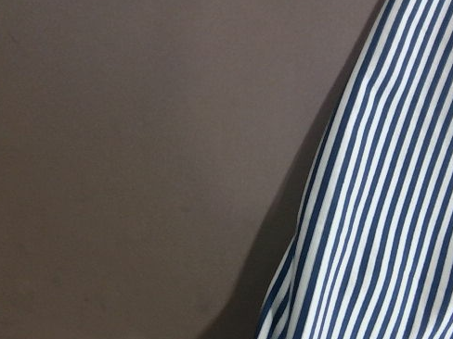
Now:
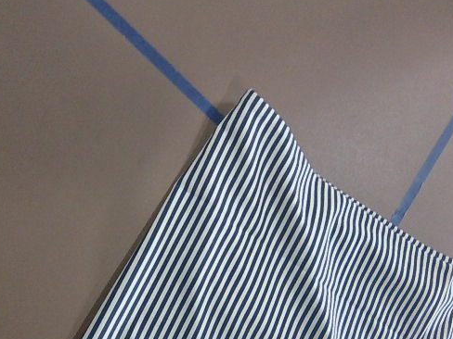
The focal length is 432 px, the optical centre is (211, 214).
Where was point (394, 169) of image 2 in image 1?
out of view
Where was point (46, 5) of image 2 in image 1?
out of view
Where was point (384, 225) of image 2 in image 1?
out of view
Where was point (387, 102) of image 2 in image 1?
out of view
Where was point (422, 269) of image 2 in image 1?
out of view
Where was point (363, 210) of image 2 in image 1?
out of view
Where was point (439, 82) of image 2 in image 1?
out of view
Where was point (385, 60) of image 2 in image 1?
out of view
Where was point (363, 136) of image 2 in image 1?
out of view
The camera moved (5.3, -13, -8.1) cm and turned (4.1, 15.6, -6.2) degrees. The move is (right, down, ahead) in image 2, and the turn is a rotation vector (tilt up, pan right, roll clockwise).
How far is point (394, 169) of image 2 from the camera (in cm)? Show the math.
Same point in image 1: out of view, so can't triangulate
Depth by eye ≈ 38.2 cm
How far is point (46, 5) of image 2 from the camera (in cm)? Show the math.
Same point in image 1: out of view, so can't triangulate
Depth by eye ≈ 29.7 cm
